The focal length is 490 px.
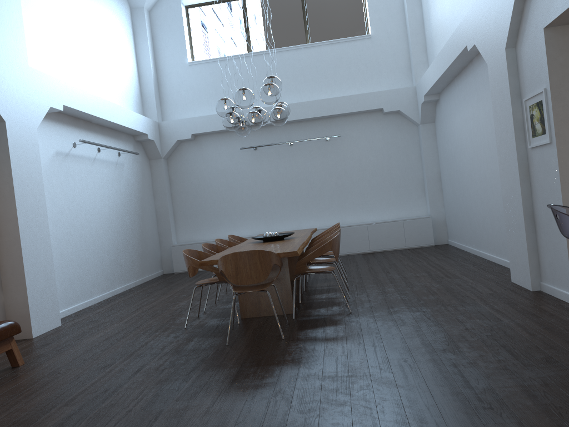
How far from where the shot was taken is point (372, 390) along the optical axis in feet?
9.98

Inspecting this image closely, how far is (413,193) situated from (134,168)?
5.89 metres

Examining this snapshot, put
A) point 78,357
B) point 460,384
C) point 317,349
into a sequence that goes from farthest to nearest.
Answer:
point 78,357 → point 317,349 → point 460,384

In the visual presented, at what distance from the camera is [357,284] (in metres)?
6.74

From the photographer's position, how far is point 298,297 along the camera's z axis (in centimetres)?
633

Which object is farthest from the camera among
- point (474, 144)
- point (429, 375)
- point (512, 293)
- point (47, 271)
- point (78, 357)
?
point (474, 144)

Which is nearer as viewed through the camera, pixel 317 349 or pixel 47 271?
pixel 317 349

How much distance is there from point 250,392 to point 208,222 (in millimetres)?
8078

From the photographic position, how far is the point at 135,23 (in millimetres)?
10868

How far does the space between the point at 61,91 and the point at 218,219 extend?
4807mm

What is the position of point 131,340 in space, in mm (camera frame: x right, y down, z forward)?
(-1570, 1307, 5073)

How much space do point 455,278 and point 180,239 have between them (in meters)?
6.68

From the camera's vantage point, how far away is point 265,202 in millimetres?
10981

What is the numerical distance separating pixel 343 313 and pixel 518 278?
6.78ft

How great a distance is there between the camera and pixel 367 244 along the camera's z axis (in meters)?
10.3

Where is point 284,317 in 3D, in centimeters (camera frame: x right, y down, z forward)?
(0, 112, 532)

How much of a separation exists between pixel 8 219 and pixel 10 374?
83.0 inches

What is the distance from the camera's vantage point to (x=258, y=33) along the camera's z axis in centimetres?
1124

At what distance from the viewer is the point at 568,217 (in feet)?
9.22

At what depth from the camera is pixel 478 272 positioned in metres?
6.59

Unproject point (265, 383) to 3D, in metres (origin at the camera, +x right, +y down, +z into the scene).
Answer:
(-0.13, 1.16, 3.37)

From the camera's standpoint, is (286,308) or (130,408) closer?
(130,408)

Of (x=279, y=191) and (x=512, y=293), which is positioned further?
(x=279, y=191)
